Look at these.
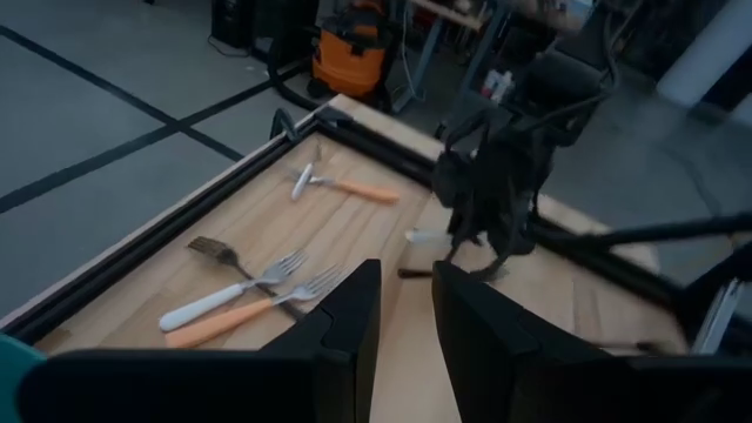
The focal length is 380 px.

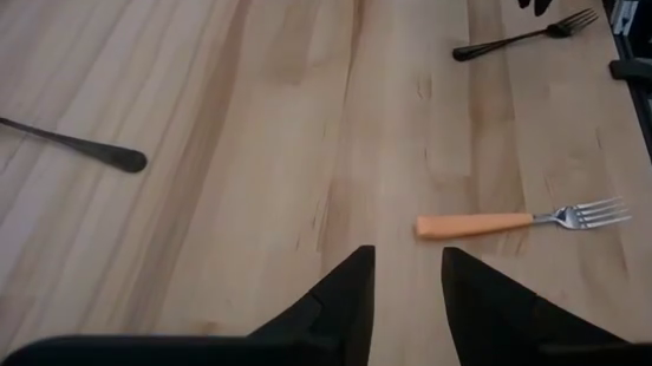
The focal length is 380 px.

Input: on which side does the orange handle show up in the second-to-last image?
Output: left
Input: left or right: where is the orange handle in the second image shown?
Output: right
